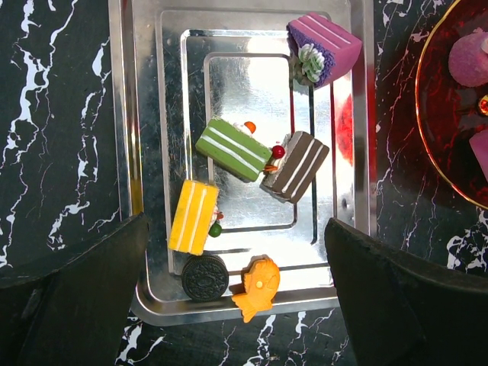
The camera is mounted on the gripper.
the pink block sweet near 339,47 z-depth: 25.3 centimetres.
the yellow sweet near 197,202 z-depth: 26.2 centimetres.
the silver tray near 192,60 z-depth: 28.9 centimetres.
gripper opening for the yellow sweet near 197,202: 3.2 centimetres.
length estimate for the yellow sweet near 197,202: 6.3 centimetres.
